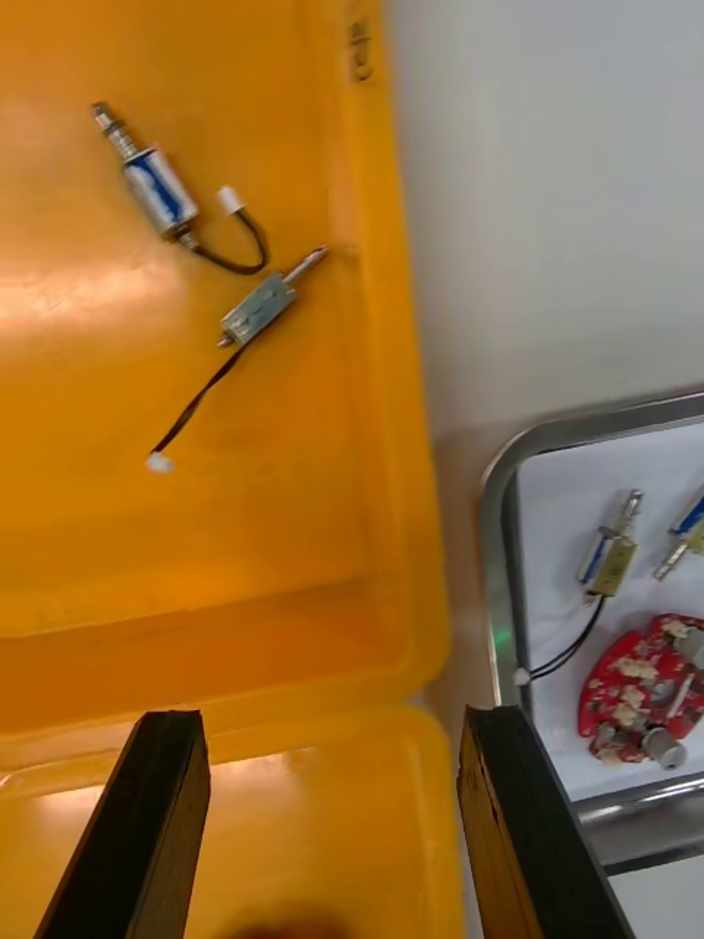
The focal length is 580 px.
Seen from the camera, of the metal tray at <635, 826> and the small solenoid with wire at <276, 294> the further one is the metal tray.
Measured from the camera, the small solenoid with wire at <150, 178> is nine inches away.
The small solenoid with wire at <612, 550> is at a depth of eleven inches.
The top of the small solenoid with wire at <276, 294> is two inches above the tabletop.
